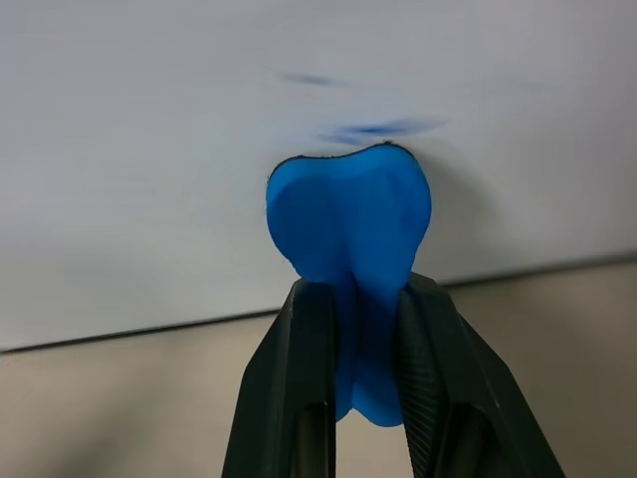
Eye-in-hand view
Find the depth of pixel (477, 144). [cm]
~9.7cm.
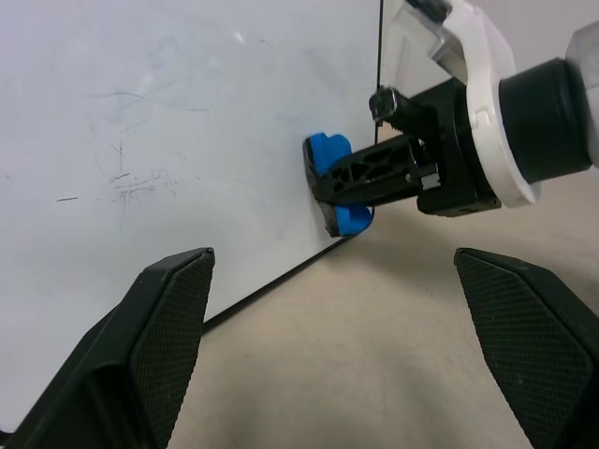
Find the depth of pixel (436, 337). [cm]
~20.3cm.
